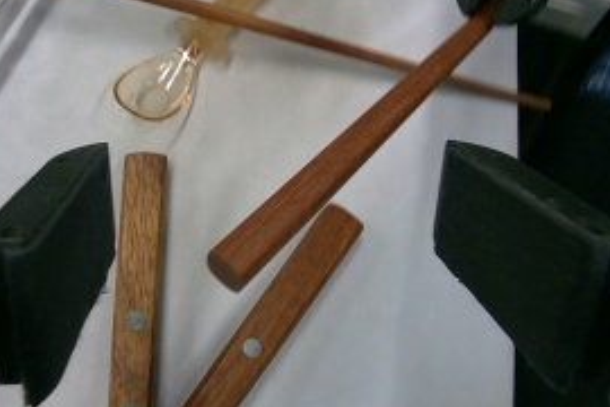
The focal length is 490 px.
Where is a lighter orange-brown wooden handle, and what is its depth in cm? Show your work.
Location: (236, 371)
Edge pixels: (258, 303), (292, 326)
Size in the image = sqrt((292 - 258)**2 + (326 - 303)**2) = 41 px
Actual size ~ 1.3 cm
Depth = focal length * actual size / size in the image = 490 * 1.3 / 41 = 15.5 cm
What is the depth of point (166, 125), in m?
0.202
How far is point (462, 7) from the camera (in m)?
0.144
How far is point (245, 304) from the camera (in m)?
0.174
